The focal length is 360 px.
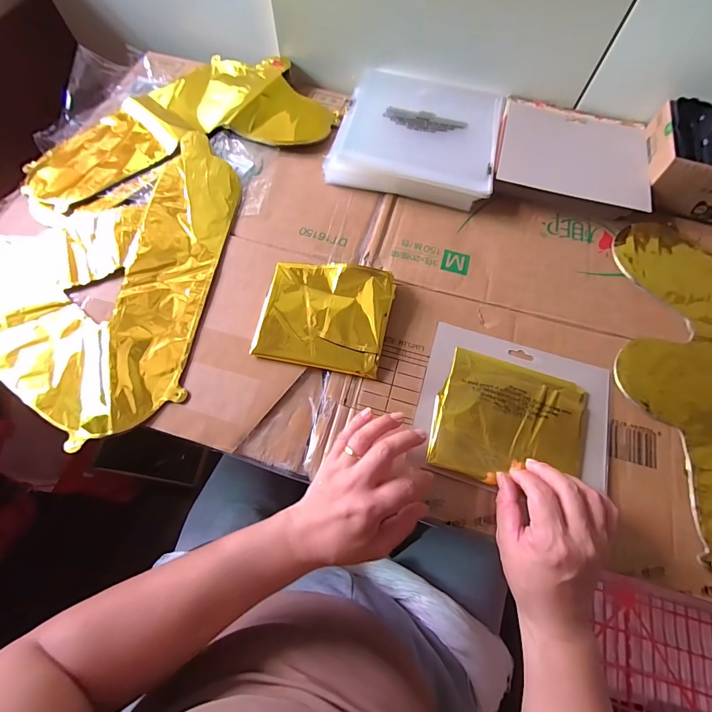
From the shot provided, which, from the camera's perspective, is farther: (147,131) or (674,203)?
(147,131)

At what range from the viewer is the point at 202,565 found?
0.290 metres

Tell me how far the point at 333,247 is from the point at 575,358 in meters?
0.319

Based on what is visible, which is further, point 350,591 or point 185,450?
point 185,450

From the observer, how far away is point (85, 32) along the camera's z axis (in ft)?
2.533

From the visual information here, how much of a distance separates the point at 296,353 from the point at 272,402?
60mm

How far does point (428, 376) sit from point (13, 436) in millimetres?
907

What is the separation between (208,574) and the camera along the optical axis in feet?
0.939

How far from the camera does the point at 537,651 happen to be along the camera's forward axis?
0.286 meters

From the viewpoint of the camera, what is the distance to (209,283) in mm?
440

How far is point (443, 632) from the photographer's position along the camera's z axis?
0.454m

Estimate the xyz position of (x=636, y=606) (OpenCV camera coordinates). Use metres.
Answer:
(0.524, 0.468, 0.675)

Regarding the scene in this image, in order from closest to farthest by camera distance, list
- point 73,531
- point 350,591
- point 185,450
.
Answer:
1. point 350,591
2. point 185,450
3. point 73,531

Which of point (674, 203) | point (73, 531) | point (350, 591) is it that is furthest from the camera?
point (73, 531)

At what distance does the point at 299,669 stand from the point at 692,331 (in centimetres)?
54.1

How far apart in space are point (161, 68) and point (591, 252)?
0.742m

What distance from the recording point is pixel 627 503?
356mm

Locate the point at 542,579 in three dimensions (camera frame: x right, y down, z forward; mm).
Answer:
(144, 172, 279)

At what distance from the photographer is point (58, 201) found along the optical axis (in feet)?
1.596

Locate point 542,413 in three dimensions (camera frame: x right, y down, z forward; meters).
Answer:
(0.194, 0.060, 0.377)

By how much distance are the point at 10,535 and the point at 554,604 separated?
5.064 ft

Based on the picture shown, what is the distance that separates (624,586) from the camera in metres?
0.686

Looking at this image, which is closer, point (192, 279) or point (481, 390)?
point (481, 390)
